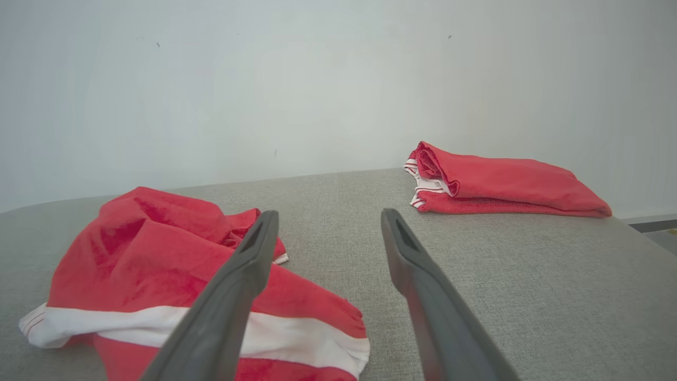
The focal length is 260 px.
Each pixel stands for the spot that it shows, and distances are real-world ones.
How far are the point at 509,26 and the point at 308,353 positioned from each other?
2.133 feet

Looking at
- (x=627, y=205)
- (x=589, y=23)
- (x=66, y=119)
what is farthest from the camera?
(x=627, y=205)

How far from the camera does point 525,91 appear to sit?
0.539 metres

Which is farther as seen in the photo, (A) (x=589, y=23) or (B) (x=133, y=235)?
(A) (x=589, y=23)

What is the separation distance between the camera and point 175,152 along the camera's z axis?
0.599m

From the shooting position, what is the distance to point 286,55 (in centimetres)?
51.3

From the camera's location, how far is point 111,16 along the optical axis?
0.473 meters

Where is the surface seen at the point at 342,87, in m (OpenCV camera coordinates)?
(0.005, -0.256, 0.541)

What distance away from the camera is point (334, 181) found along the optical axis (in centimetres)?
42.2

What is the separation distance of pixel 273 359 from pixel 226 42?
573 mm

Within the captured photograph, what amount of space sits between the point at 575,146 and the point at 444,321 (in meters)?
0.763

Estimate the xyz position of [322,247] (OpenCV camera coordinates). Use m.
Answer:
(-0.018, 0.039, 0.266)

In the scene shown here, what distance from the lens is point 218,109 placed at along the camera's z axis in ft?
1.828

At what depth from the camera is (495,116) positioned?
565 millimetres

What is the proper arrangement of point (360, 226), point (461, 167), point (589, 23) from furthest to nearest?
1. point (589, 23)
2. point (461, 167)
3. point (360, 226)

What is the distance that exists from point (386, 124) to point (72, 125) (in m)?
0.720

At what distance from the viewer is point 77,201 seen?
0.404 meters

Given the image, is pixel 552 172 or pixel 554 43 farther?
pixel 554 43

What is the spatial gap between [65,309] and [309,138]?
50.2 centimetres

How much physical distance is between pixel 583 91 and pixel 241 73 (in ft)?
2.375

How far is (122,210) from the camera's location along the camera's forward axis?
7.44 inches

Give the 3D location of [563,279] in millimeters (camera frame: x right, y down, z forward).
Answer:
(192, 60, 216)

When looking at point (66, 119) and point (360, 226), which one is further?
point (66, 119)
